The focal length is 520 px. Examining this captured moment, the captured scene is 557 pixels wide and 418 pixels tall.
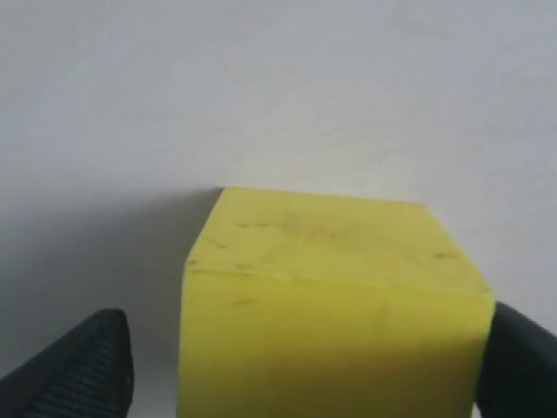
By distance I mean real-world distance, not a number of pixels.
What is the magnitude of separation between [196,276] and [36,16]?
0.319 feet

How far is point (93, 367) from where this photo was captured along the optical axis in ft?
0.331

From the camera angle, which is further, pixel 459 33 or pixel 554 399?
pixel 459 33

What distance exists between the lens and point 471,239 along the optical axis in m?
0.162

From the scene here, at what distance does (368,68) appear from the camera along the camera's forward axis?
0.489 ft

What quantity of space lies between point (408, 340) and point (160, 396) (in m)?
0.110

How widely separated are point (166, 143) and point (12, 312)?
7.6 cm

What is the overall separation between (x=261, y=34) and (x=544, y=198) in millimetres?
98

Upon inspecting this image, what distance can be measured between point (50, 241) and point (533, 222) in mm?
150

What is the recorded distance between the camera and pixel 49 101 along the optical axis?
155 millimetres

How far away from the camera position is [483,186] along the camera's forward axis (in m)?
0.157

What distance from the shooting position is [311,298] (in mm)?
101

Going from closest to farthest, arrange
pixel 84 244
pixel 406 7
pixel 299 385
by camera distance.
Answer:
pixel 299 385 < pixel 406 7 < pixel 84 244

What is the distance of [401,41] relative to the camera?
14.7cm

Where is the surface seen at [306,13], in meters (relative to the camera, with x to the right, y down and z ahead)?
(0.008, -0.055, 0.146)

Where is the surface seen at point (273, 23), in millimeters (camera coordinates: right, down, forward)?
(-1, -52, 147)

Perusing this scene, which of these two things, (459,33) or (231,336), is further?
(459,33)

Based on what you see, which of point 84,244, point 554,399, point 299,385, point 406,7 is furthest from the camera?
point 84,244

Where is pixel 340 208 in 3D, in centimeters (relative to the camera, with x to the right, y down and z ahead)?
(1.7, 0.0, 14.6)

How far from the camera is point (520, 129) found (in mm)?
152

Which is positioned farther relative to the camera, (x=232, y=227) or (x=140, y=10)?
(x=140, y=10)

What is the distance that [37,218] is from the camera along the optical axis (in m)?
0.165
